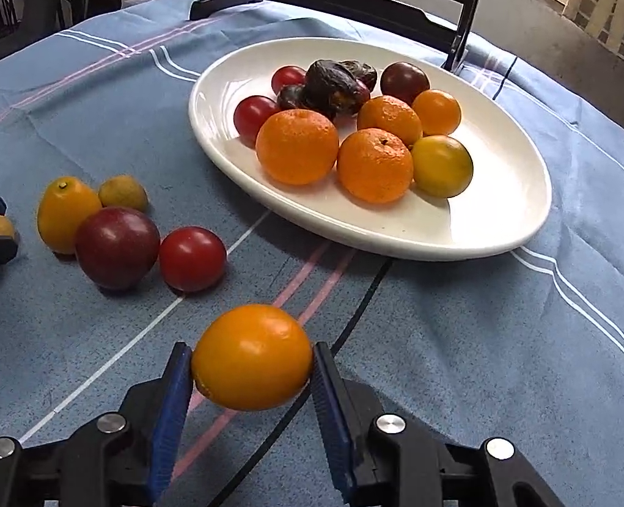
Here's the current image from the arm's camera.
what depth is the round orange fruit at x=253, y=358 at
Give it in metres.

Roughly 0.106 m

Tell which is farther away: the white plate at x=513, y=207 or the surface at x=177, y=2.

The surface at x=177, y=2

What distance is the surface at x=302, y=112 from the camera at (metres)?

Roughly 0.196 m

If you measured from the camera, how much farther would the surface at x=137, y=81 be than the surface at x=35, y=347 (metres)?

Roughly 0.152 m

Looking at this photo, what's the depth of the surface at x=391, y=350 (metres)?

Roughly 0.159 m

Work out how far the surface at x=27, y=38 is from the camera's viewpoint. Give it in metres.

Roughly 1.254 m

If I drew a straight line from the surface at x=27, y=38 to the white plate at x=513, y=207, how long would it be (metres)?

Roughly 2.126 m

From this vantage point, how far off is the surface at x=299, y=357 (metres)?

Roughly 0.112 m

